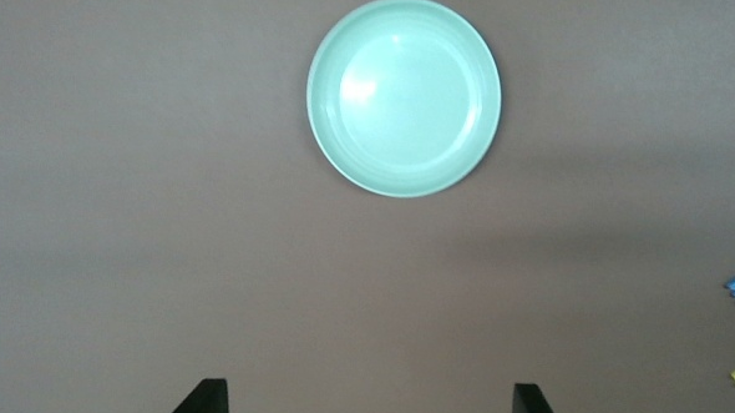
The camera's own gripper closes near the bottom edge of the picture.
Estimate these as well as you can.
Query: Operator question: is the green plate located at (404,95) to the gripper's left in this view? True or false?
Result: false
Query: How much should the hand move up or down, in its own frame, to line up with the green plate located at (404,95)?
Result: up 16.9 cm
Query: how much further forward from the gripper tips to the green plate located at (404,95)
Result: 36.8 cm
